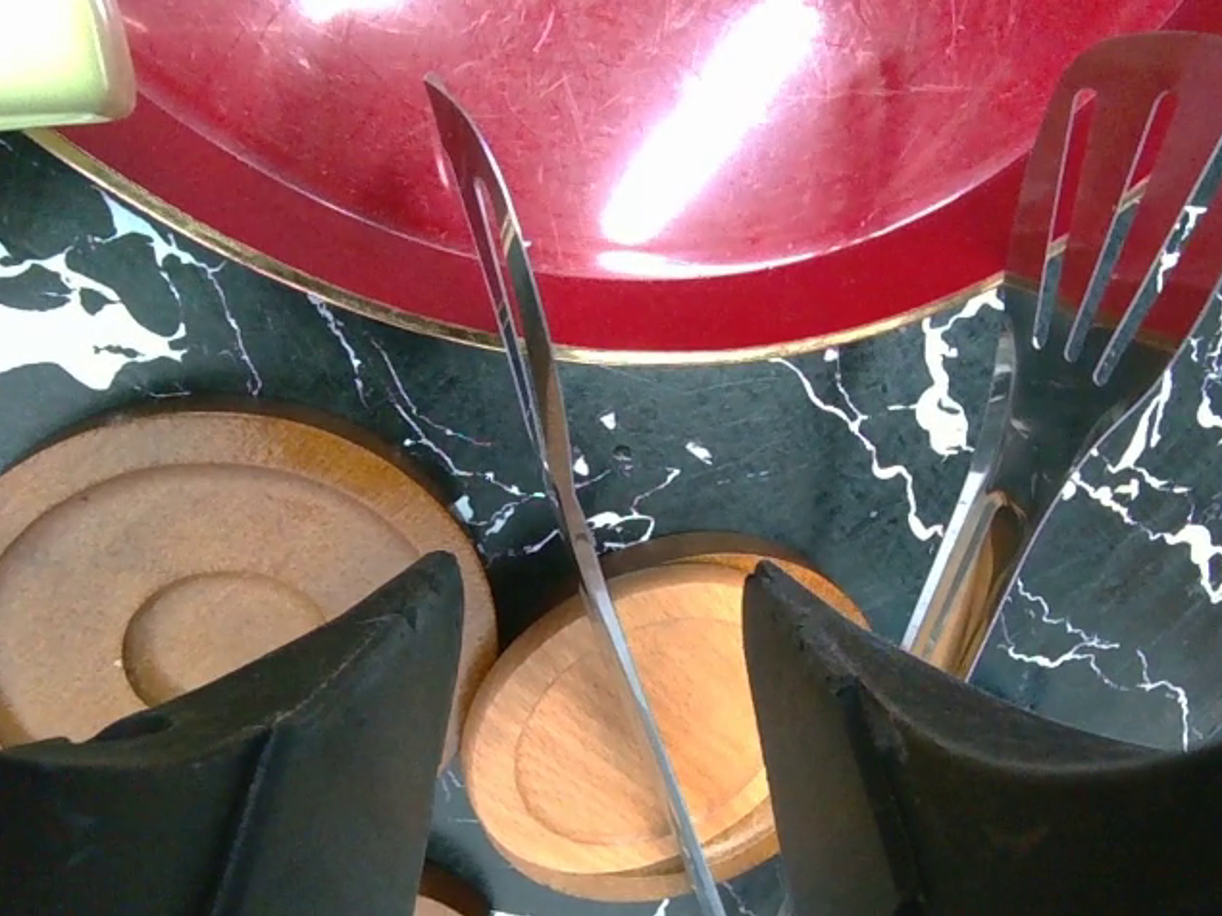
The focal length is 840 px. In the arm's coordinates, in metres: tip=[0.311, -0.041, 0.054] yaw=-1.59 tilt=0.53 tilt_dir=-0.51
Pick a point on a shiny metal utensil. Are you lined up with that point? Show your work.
Shiny metal utensil: at (1078, 366)
Where the gripper would land: (555, 485)
Gap right in the image ≈ 0.084 m
Gap up in the image ≈ 0.035 m
Image right, in the arm's axes = (cos(yaw), sin(yaw)) = (cos(-1.59), sin(-1.59)) = (-0.019, -1.000)
Image up, in the arm's axes = (-sin(yaw), cos(yaw)) = (1.000, -0.019)
Move = gap right × image right + gap up × image up = 0.084 × (-0.019, -1.000) + 0.035 × (1.000, -0.019) = (0.033, -0.085) m
New position = tip + move = (0.311, -0.041) + (0.033, -0.085) = (0.344, -0.126) m
Length of the move = √(0.033² + (-0.085)²) = 0.091 m
Lined up (within 0.02 m)? 0.091 ≥ 0.02, so no
